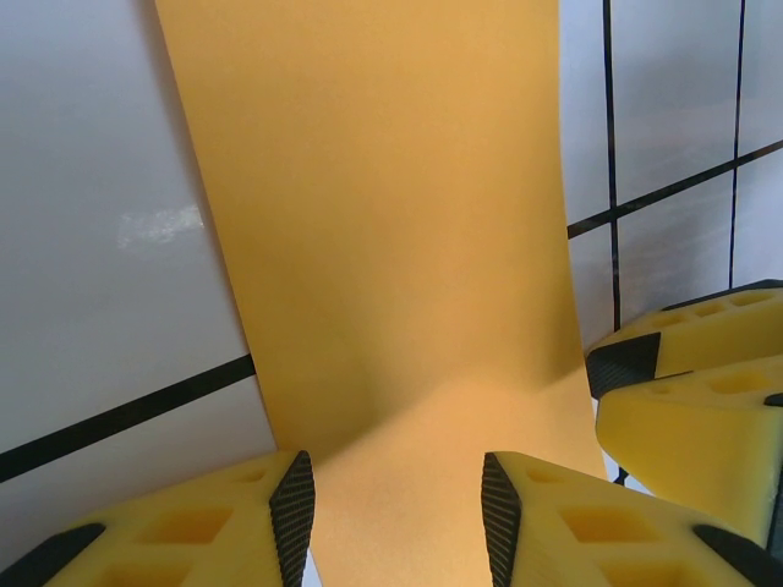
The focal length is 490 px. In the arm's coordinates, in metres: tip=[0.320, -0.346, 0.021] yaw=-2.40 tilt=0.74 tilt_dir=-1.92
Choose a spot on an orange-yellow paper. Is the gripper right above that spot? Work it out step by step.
Orange-yellow paper: at (376, 137)
Spot straight below the gripper: (361, 450)
Gap right in the image ≈ 0.003 m
Gap up in the image ≈ 0.064 m
Image right, in the arm's axes = (cos(yaw), sin(yaw)) = (cos(-2.40), sin(-2.40)) = (-0.737, -0.675)
Image up, in the arm's axes = (-sin(yaw), cos(yaw)) = (0.675, -0.737)
Move = gap right · image right + gap up · image up = 0.003 · (-0.737, -0.675) + 0.064 · (0.675, -0.737) = (0.041, -0.049) m
Goal = tip + move = (0.320, -0.346) + (0.041, -0.049) = (0.361, -0.395) m
Length of the move = √(0.041² + (-0.049)²) = 0.064 m
Lined up (within 0.02 m)? 0.064 ≥ 0.02, so no
